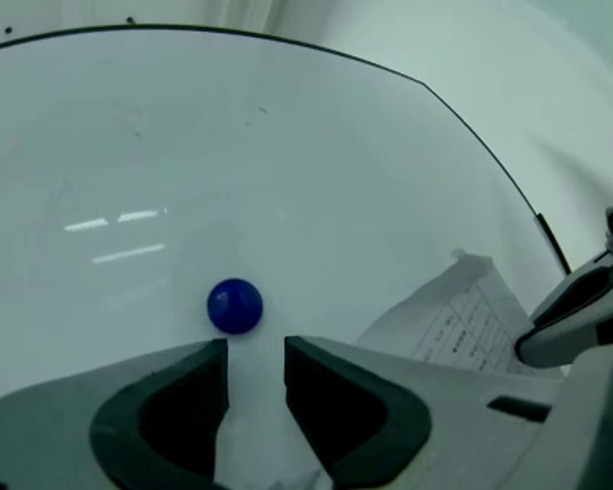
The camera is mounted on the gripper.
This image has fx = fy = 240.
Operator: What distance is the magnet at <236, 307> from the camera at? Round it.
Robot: 11 centimeters
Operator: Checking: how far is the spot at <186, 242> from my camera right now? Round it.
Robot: 12 centimeters
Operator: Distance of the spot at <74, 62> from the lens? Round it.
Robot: 14 centimeters
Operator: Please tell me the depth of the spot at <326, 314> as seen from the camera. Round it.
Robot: 14 centimeters
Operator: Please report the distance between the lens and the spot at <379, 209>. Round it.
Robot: 22 centimeters
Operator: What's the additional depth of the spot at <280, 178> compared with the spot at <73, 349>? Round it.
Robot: 11 centimeters
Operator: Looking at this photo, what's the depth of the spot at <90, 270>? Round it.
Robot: 9 centimeters
